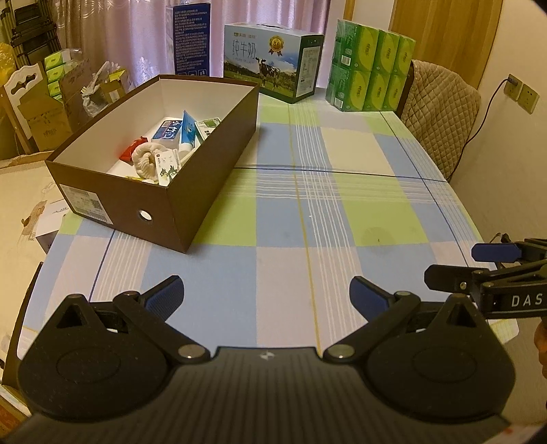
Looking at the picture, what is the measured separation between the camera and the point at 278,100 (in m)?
0.676

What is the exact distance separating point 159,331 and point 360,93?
0.749 metres

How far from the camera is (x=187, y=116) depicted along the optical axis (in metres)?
0.514

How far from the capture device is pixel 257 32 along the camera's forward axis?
56.7 centimetres

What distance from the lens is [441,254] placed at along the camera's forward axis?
1.179 feet

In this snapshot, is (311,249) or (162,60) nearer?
(311,249)

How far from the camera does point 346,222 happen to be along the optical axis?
1.291 ft

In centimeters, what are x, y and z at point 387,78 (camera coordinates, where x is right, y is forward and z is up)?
(35.6, 61.8, 41.1)

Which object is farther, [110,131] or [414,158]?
[414,158]

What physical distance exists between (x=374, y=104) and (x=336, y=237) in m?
0.537

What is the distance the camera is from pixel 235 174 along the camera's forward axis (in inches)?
17.71

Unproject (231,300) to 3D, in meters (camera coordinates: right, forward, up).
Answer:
(-0.043, 0.293, -0.101)

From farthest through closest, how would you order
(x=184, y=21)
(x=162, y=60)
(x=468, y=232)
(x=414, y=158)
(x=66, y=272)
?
(x=162, y=60) > (x=414, y=158) > (x=184, y=21) > (x=468, y=232) > (x=66, y=272)

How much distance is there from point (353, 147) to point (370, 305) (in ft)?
1.651

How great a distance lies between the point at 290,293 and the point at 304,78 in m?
0.582

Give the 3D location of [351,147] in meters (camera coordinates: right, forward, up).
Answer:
(0.192, 0.543, 0.155)

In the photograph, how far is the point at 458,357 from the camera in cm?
4.5

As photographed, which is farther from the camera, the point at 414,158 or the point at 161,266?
the point at 414,158

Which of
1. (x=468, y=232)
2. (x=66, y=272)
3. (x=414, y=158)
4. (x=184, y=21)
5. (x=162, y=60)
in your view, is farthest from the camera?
(x=162, y=60)

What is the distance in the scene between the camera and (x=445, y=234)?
1.281ft

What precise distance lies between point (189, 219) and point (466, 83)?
108.7cm

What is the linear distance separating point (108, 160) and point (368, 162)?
53.6 centimetres

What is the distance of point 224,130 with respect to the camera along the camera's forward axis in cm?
35.5
